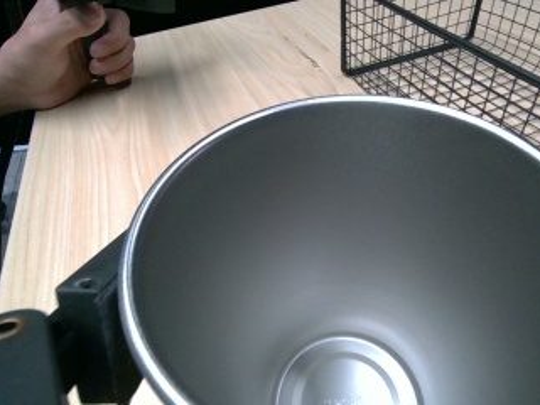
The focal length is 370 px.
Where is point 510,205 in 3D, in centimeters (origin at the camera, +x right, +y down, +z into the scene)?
(5.1, 0.1, 7.4)

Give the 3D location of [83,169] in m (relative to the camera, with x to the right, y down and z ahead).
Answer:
(-0.137, -0.024, 0.282)

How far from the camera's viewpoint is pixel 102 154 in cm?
29.4

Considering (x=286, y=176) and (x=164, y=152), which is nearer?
(x=286, y=176)

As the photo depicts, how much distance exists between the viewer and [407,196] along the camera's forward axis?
91mm

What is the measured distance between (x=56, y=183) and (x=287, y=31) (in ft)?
0.975

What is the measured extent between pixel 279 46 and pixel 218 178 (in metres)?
0.356

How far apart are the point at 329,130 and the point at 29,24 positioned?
0.315m

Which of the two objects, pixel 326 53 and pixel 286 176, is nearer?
pixel 286 176

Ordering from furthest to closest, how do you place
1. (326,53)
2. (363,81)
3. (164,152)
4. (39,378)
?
(326,53), (363,81), (164,152), (39,378)

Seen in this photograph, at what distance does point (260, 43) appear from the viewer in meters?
0.412

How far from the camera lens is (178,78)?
0.372 meters

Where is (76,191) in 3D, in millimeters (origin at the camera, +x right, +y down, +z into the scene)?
(-134, -8, 265)

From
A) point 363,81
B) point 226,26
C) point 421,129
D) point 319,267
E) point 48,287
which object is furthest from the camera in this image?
point 226,26

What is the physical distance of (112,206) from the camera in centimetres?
24.9

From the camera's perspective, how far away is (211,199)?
8.6cm

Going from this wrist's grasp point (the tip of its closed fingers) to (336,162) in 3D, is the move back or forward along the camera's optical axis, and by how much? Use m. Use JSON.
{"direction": "back", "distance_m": 0.019}

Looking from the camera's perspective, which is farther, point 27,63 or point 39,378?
point 27,63

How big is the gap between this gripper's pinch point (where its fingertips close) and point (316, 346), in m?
0.039

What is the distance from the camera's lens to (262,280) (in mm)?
101

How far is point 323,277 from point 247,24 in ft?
1.398

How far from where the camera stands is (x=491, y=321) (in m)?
0.081

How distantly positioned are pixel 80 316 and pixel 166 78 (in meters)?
0.346

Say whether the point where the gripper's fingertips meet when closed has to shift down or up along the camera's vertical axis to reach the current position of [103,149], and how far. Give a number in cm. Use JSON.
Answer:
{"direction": "up", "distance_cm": 5.0}

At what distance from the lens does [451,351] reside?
0.304ft

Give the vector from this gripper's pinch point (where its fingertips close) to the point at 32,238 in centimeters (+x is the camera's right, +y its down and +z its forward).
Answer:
(-16.4, 1.4, 12.6)

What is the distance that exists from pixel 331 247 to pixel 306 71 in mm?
282
